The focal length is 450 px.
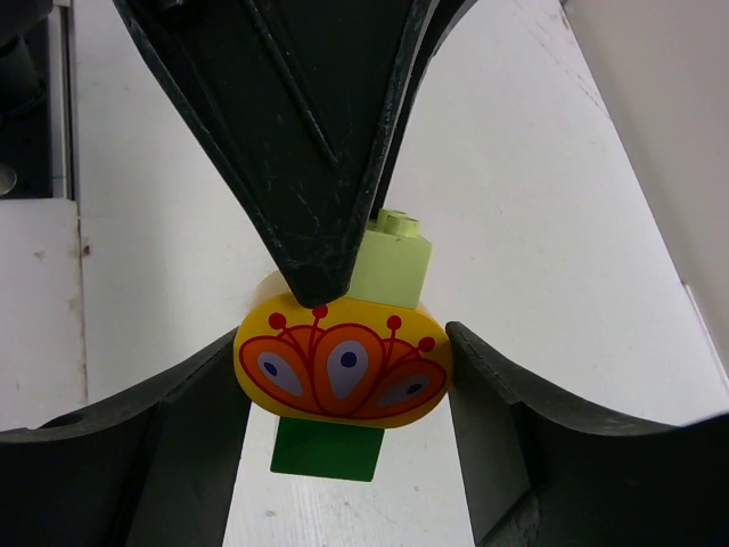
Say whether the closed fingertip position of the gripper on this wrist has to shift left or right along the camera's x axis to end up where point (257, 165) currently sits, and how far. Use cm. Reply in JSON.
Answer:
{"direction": "left", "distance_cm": 1.8}

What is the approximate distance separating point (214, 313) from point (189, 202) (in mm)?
104

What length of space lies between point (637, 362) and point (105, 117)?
0.614 meters

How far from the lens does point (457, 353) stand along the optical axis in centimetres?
12.6

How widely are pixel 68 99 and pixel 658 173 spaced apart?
2.409 feet

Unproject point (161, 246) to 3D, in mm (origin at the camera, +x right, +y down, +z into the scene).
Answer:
(-171, -25, 374)

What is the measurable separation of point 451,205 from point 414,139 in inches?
3.50

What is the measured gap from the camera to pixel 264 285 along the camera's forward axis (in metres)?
0.134

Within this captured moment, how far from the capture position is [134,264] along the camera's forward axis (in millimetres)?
361

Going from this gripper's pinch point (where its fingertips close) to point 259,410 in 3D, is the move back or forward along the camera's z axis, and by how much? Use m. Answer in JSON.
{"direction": "forward", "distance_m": 0.209}

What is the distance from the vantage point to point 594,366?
0.497m

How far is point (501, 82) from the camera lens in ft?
2.005

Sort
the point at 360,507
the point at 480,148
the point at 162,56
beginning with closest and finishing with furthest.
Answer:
the point at 162,56 → the point at 360,507 → the point at 480,148

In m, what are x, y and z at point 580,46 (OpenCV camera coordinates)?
(0.350, -0.378, 0.730)

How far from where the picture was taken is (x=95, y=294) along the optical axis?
344mm

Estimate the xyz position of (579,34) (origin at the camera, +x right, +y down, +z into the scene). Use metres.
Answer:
(0.353, -0.402, 0.741)

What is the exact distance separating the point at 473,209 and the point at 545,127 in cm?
20.3

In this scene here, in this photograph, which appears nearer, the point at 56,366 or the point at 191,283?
the point at 56,366

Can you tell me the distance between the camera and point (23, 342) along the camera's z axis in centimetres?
31.5

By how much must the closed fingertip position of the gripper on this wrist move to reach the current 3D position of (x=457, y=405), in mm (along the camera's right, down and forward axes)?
(31, 17, -21)

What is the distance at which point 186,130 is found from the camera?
16.45 inches

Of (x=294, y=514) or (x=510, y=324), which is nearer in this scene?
(x=294, y=514)

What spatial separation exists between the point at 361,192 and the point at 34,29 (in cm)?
45.9

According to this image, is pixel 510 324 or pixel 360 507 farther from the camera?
pixel 510 324

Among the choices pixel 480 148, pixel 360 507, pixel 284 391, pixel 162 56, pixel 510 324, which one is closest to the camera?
pixel 162 56

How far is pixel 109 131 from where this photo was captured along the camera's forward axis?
39.2cm

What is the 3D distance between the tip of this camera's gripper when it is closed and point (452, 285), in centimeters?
33.0
